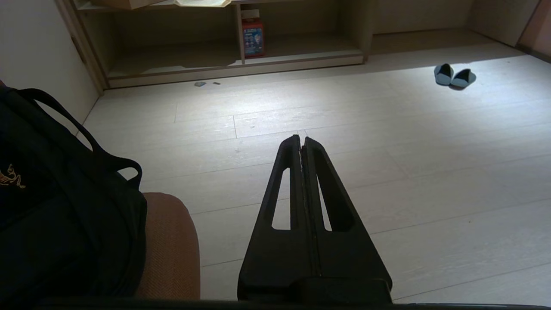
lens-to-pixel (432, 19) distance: 2.32 m
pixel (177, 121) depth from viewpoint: 1.37 m
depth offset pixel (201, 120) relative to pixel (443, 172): 0.30 m
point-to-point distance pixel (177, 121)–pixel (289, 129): 0.56 m
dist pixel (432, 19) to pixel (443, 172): 1.87 m
